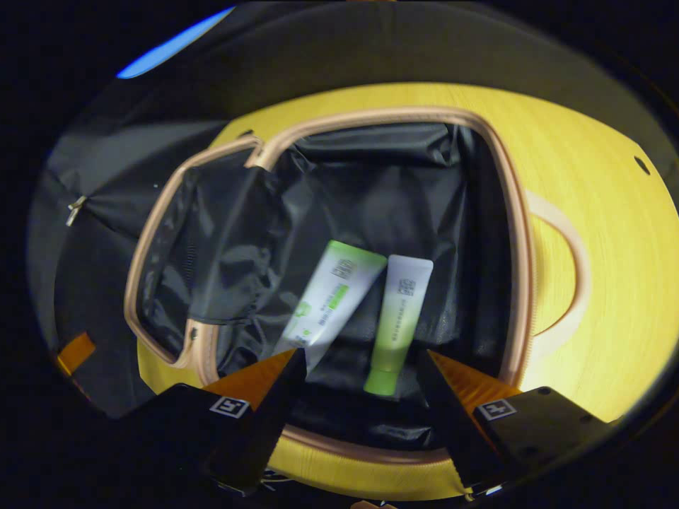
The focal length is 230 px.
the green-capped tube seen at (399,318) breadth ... 2.8 cm
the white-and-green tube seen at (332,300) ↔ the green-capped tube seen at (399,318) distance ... 5.5 cm
